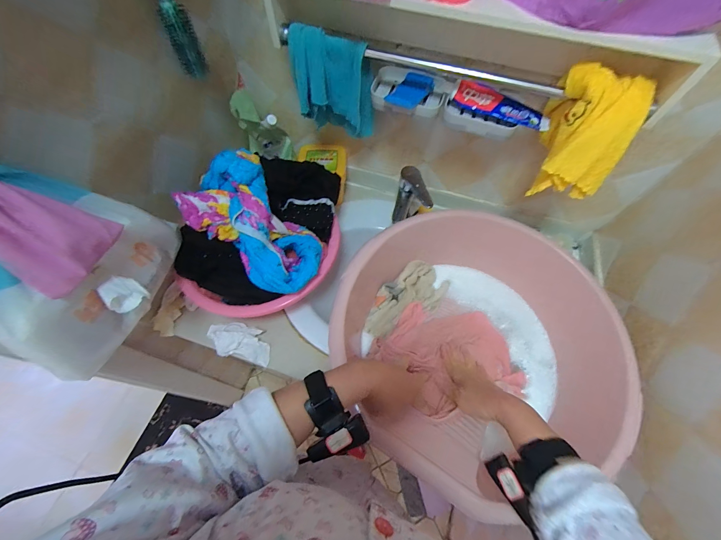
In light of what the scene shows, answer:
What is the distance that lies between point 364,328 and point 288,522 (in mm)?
387

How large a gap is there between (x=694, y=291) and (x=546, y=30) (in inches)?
17.36

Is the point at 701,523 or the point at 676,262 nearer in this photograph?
the point at 701,523

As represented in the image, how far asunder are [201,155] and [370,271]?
0.48 m

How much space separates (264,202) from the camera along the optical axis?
51.2 centimetres

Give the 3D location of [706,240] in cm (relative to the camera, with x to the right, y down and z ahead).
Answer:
(53.2, -4.6, 47.2)

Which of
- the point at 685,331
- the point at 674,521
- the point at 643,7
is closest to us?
the point at 643,7

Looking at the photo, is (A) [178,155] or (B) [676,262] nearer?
(B) [676,262]

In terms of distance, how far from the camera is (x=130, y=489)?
229mm

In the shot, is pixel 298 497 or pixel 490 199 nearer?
pixel 298 497

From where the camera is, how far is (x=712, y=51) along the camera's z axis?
0.36 metres

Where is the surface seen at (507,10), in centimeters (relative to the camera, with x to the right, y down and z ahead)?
(19.1, -33.7, 39.7)

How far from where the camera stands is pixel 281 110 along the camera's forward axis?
2.402 ft

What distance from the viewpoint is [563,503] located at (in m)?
0.30

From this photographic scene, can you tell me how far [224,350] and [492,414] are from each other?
0.48 metres

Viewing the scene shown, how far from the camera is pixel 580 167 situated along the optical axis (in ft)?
1.54

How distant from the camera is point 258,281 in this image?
1.699 feet

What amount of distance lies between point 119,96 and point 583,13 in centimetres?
68.8

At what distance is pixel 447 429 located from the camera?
0.44 metres

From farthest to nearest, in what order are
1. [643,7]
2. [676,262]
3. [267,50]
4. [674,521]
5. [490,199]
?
[490,199] > [267,50] > [676,262] > [674,521] > [643,7]

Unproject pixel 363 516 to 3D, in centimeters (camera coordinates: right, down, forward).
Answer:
(0.3, 20.3, 25.2)

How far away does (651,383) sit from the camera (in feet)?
1.60

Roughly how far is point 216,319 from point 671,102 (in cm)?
85.4
